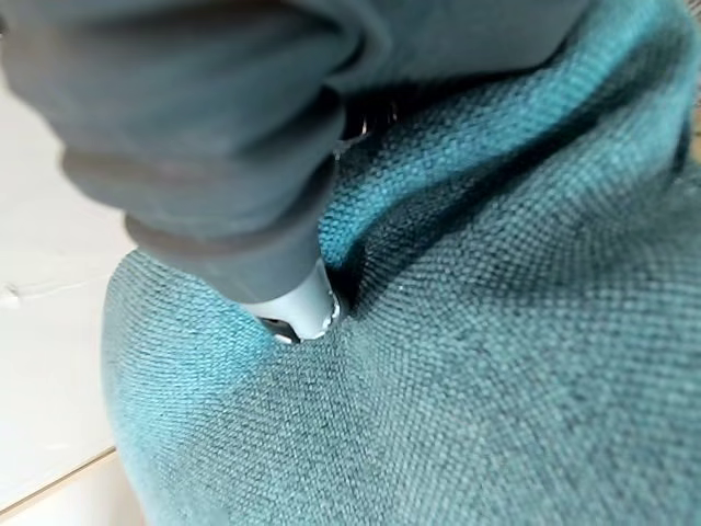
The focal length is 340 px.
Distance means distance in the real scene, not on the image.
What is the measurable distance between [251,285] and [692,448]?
9.3 centimetres

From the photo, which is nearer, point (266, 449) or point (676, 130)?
point (676, 130)

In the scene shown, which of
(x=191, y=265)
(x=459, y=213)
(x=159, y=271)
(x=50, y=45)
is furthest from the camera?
(x=159, y=271)

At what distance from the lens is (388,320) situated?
94 millimetres

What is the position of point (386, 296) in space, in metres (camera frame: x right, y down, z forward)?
(0.014, 0.005, 0.093)

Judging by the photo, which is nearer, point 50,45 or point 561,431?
point 50,45

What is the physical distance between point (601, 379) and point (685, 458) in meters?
0.019

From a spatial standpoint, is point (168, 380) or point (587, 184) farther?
point (168, 380)

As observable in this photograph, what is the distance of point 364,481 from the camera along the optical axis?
0.108 metres

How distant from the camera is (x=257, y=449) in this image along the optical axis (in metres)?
0.113

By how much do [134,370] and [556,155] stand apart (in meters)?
0.140

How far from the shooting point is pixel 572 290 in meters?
0.077

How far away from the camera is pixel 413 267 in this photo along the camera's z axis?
88mm

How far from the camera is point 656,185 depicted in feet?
0.218

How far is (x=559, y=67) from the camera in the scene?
2.89 inches

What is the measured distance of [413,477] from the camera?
0.338 ft

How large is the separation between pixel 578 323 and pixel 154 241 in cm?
8.9

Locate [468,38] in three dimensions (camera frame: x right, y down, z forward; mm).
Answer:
(23, -42, 60)

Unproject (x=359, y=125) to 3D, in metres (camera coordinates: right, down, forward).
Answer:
(0.007, -0.042, 0.095)

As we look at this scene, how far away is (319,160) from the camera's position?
0.210 ft

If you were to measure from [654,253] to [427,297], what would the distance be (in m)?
0.043

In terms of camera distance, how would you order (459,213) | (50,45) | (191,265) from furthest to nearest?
1. (459,213)
2. (191,265)
3. (50,45)
